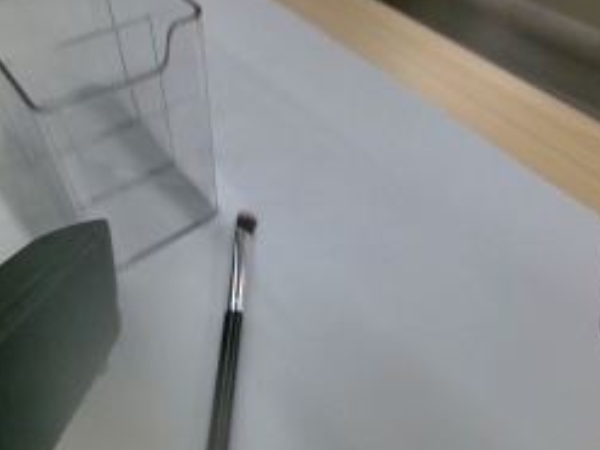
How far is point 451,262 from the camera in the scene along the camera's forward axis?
0.23 meters

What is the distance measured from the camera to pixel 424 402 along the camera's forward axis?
0.19m

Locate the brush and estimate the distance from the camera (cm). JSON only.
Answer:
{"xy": [228, 342], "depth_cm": 20.0}

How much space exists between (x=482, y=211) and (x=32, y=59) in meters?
0.20

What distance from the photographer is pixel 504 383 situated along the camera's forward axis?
0.644ft

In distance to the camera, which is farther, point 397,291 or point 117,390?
point 397,291

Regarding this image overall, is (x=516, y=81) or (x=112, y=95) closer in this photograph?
(x=112, y=95)

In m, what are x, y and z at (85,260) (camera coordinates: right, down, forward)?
(-0.028, 0.005, 0.069)

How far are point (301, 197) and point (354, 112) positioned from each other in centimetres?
7.4

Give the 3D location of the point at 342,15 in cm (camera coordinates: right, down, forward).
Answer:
(3.4, -16.6, 41.0)

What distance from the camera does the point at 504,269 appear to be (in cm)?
23.0

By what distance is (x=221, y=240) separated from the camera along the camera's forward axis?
23.7 cm

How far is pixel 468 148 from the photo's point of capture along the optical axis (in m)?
0.28

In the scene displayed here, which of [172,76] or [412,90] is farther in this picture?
[412,90]

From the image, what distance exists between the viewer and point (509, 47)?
1.56 m

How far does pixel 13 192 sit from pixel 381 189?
176mm

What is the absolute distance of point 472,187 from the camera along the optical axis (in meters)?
0.26
